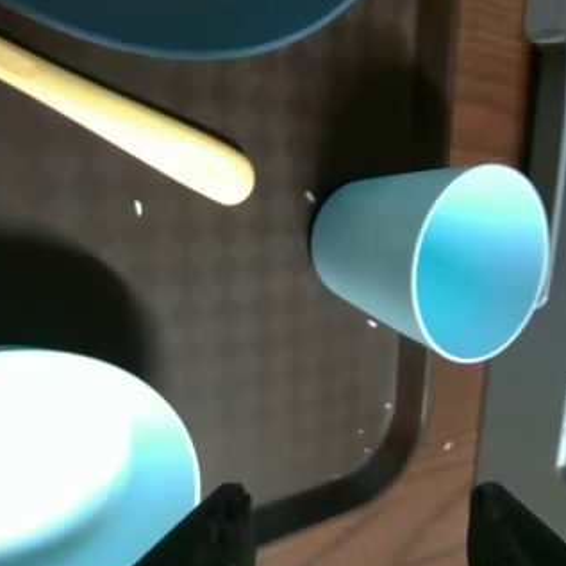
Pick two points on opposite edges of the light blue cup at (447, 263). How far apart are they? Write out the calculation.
Physical size ~ 10.1 cm
Endpoints: (315, 263), (547, 263)
Size in pixels = 547 - 315 = 232 px
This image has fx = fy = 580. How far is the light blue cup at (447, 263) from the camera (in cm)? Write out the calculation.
Depth = focal length * physical size / size in pixels = 580 * 10.1 / 232 = 25.2 cm
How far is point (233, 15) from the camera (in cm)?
19.8
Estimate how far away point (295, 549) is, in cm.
31.2
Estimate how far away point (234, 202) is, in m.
0.240
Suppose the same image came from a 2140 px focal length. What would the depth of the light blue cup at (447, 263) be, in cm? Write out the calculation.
Depth = focal length * physical size / size in pixels = 2140 * 10.1 / 232 = 93.2 cm
